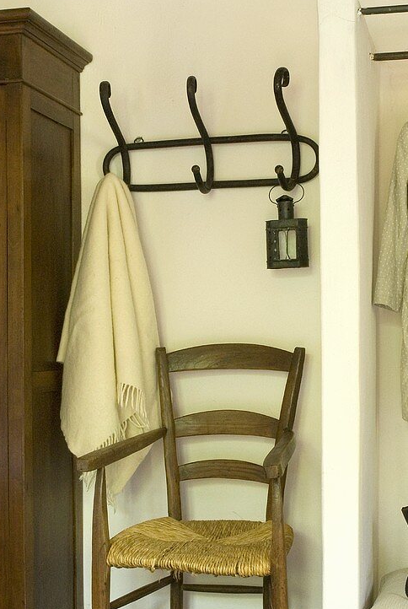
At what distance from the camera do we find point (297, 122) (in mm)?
3098

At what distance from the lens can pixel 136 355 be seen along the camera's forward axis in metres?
2.98

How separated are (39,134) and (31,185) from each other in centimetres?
18

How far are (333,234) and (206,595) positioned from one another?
1.35m

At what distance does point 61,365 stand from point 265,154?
955 mm

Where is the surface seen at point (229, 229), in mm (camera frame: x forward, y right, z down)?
(3142, 85, -249)

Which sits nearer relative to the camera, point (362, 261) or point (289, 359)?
point (362, 261)

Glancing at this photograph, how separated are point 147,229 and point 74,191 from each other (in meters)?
0.28

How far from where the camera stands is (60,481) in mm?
3019

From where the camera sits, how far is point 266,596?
2793mm

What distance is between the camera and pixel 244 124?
3.13 m

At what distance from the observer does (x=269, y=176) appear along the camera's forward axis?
311 cm

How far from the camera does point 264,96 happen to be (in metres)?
3.12

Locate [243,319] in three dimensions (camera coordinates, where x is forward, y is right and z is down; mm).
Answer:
(3119, 129, 49)

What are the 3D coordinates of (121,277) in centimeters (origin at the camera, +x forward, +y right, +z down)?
(300, -26, -8)

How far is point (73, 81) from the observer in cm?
321

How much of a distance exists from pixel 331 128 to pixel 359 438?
79 cm

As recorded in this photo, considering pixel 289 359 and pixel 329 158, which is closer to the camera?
pixel 329 158

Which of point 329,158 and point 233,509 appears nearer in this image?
point 329,158

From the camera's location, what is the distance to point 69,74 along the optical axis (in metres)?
3.16

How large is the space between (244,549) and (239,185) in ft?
3.91
